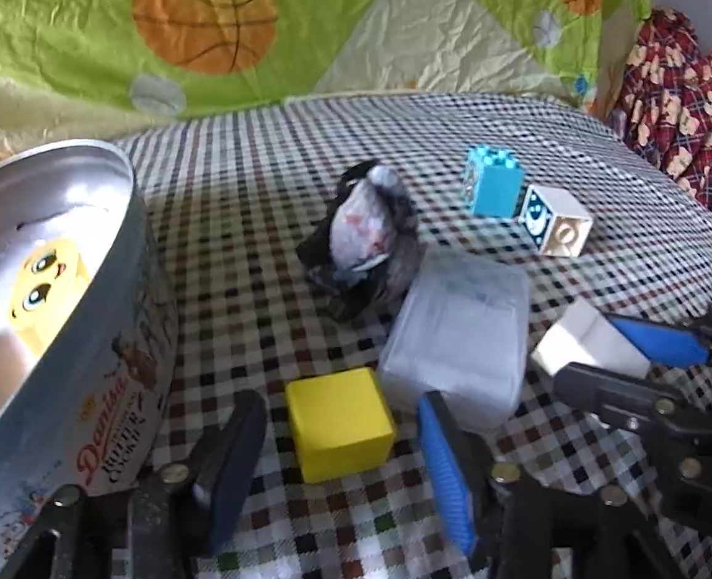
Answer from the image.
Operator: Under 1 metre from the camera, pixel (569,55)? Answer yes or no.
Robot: yes
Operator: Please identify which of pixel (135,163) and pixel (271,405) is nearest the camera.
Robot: pixel (271,405)
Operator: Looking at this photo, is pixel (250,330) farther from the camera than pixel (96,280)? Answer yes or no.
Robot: yes
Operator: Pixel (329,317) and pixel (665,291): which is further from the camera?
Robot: pixel (665,291)
